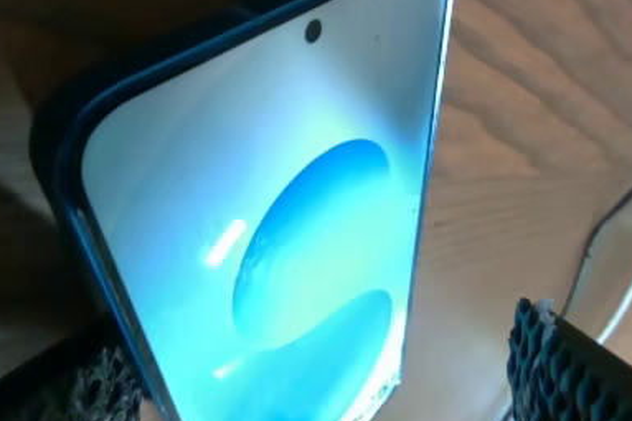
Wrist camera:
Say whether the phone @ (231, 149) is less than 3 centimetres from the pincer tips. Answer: no
